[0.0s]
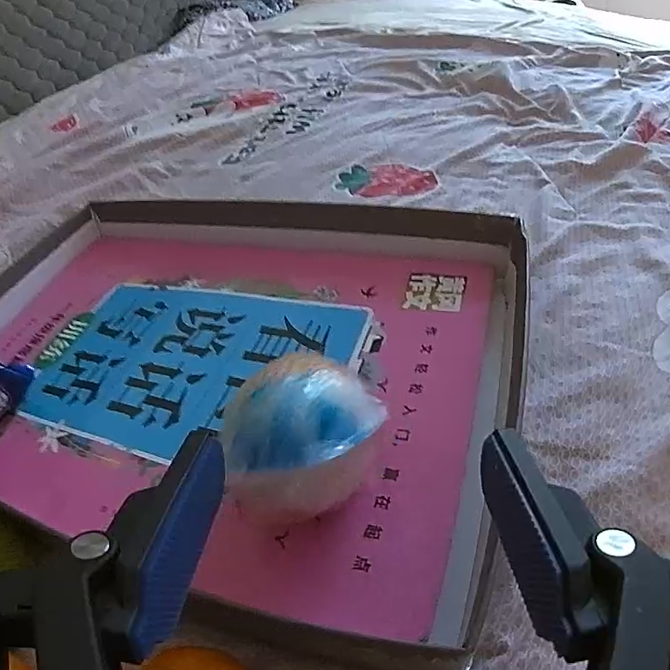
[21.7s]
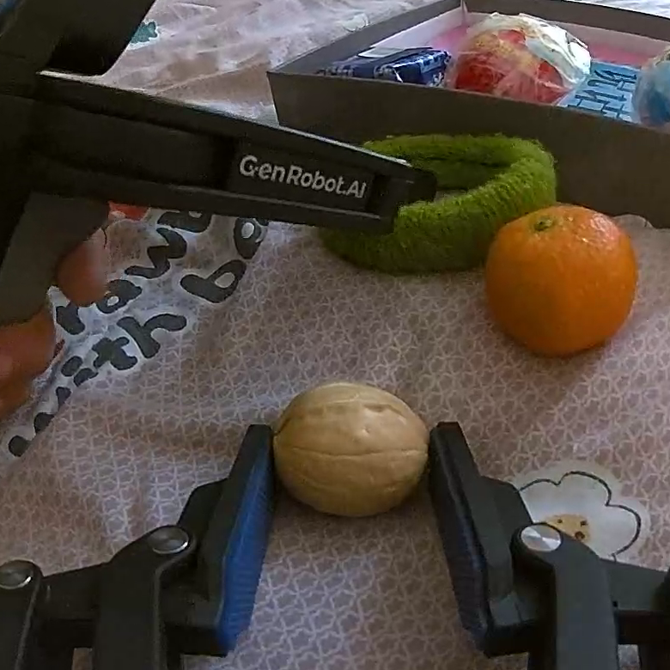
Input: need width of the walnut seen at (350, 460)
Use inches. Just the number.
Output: 1.3
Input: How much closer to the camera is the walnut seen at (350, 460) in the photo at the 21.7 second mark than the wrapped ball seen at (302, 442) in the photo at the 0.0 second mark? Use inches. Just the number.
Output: 1.7
